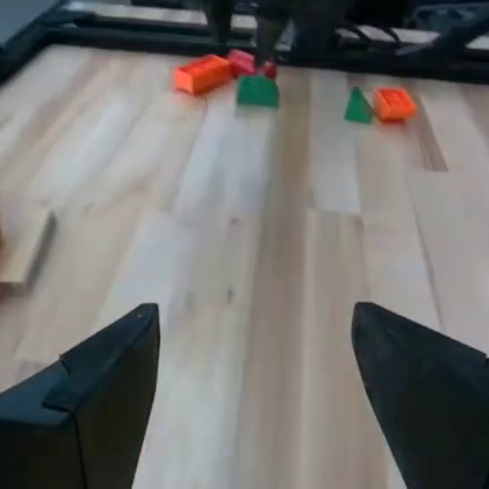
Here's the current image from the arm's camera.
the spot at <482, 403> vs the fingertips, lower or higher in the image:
Lower.
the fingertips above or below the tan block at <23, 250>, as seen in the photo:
Below.
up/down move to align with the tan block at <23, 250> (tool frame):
4.8 cm down.
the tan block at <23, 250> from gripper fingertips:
23.8 cm.
